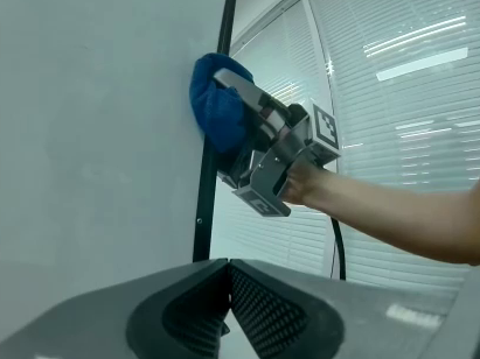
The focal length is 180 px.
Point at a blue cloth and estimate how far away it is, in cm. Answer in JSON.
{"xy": [218, 108], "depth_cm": 18.3}
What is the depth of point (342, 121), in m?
0.525
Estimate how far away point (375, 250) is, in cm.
39.5
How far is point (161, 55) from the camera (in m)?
0.180
